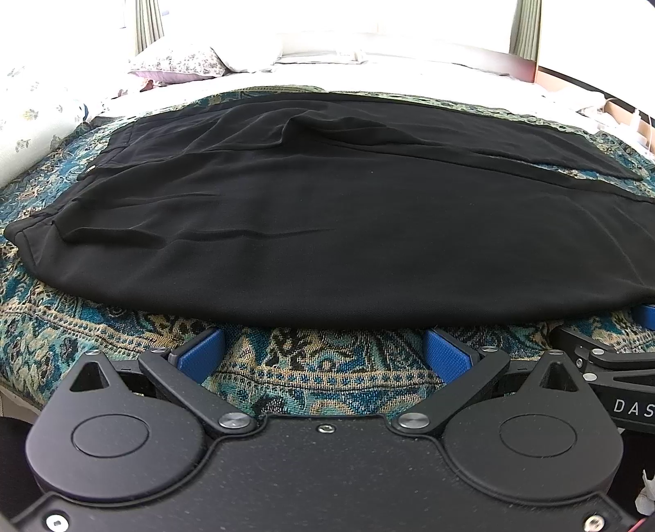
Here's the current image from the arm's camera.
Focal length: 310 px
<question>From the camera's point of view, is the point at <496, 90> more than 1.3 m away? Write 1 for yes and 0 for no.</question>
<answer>0</answer>
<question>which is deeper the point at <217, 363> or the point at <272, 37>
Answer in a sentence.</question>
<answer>The point at <272, 37> sits farther back.</answer>
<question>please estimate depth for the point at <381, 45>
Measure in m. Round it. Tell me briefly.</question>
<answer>Roughly 1.35 m.</answer>
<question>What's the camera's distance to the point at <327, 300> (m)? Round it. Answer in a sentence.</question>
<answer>The camera is 0.14 m from the point at <327, 300>.</answer>
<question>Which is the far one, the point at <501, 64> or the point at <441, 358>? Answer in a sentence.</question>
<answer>The point at <501, 64> lies farther out.</answer>
